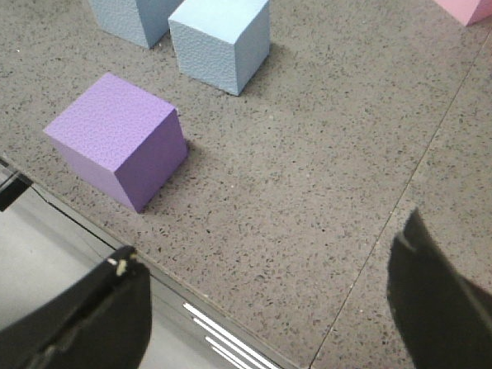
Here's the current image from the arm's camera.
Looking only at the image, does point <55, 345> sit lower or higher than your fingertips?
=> lower
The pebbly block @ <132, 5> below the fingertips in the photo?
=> no
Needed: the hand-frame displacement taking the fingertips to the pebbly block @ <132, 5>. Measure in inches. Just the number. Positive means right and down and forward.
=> [-4.3, -2.9, +10.5]
